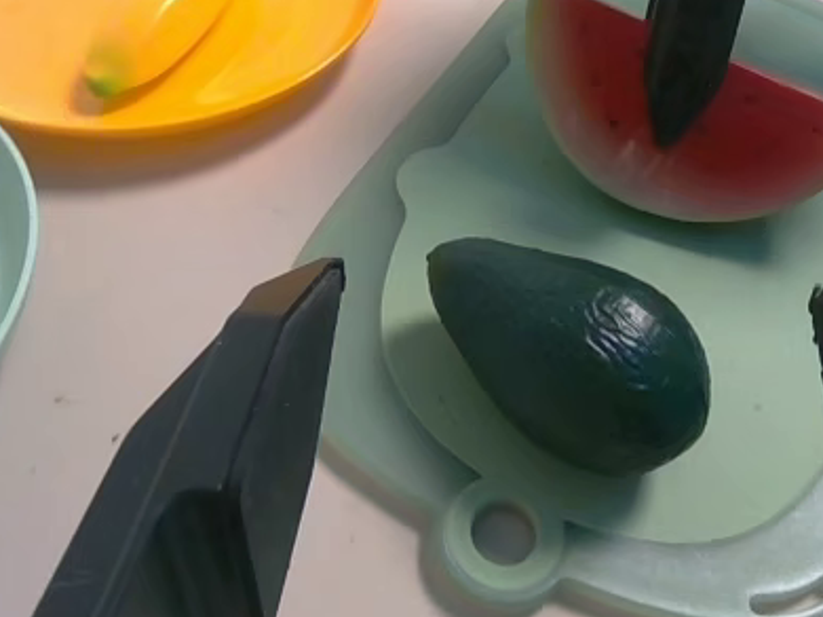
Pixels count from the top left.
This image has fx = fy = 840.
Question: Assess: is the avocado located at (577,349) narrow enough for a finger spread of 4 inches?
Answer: Yes

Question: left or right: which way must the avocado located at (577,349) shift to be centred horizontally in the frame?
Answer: Left

